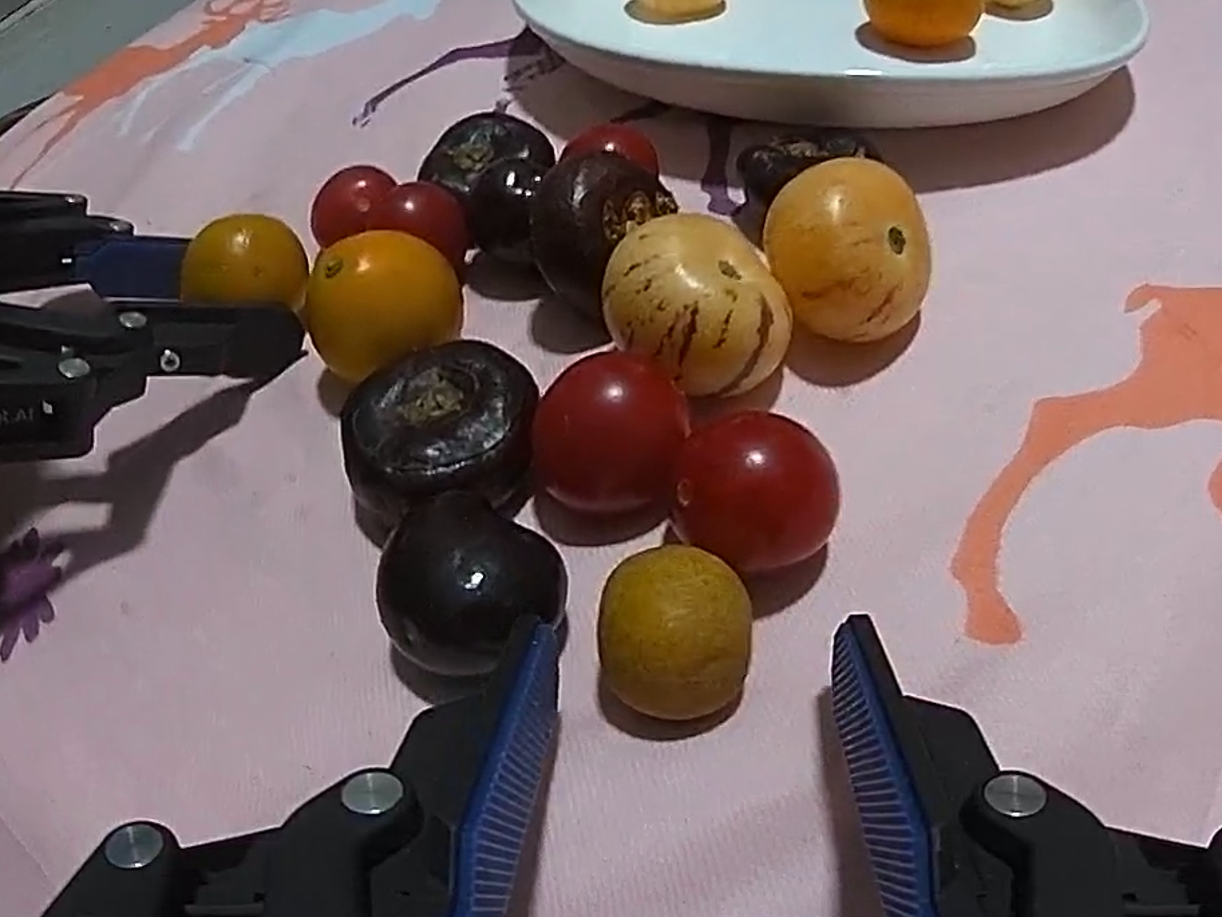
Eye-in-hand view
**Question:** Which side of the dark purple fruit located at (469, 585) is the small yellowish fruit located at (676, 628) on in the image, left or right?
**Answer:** Right.

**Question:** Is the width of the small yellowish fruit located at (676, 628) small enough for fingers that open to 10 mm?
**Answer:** No.

